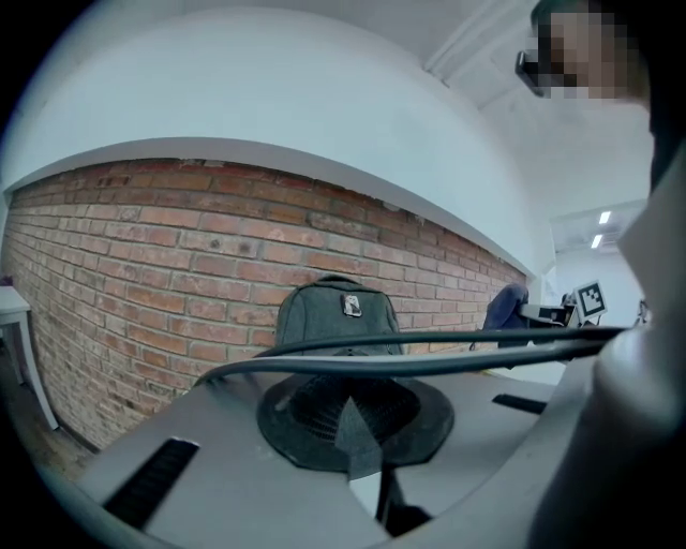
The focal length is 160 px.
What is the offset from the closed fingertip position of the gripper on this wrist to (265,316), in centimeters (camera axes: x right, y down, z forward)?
(-22.0, 6.6, 29.7)

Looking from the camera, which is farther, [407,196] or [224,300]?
[407,196]

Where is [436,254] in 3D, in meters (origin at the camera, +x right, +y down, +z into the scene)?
(0.404, -0.079, 0.642)

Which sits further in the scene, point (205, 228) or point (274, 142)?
point (205, 228)

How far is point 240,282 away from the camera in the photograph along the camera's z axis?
38.9 cm

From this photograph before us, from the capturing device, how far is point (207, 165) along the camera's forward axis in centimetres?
35.1

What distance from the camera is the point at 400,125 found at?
0.399m

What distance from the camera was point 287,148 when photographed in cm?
30.7

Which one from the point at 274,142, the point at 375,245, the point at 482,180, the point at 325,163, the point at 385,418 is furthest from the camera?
the point at 482,180

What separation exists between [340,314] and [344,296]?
61 mm

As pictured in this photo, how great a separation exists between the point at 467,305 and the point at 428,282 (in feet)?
1.146

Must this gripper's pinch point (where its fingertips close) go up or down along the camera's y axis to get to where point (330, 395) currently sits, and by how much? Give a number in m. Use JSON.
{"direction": "down", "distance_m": 0.020}

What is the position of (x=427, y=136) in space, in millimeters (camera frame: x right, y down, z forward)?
(298, -486, 436)

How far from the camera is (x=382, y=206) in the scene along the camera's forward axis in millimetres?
552

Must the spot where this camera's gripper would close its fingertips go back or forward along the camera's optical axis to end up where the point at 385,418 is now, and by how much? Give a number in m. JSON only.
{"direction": "back", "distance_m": 0.041}

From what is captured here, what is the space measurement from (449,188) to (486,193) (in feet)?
1.164

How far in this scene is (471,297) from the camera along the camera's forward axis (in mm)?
734

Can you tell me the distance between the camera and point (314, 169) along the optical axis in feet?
1.266

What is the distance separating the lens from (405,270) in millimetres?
577

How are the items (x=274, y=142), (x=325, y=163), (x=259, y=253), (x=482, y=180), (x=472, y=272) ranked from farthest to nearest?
1. (x=472, y=272)
2. (x=482, y=180)
3. (x=259, y=253)
4. (x=325, y=163)
5. (x=274, y=142)

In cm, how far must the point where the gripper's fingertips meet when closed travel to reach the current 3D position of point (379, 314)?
28.6

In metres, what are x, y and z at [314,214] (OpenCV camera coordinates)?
(-0.087, -0.175, 0.468)

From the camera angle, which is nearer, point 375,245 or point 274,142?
point 274,142

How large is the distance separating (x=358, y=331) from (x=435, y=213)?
1.600 ft

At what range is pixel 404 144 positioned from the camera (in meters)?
0.399

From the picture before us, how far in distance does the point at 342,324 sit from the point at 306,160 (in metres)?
0.399

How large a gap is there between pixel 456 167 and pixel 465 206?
0.531 ft
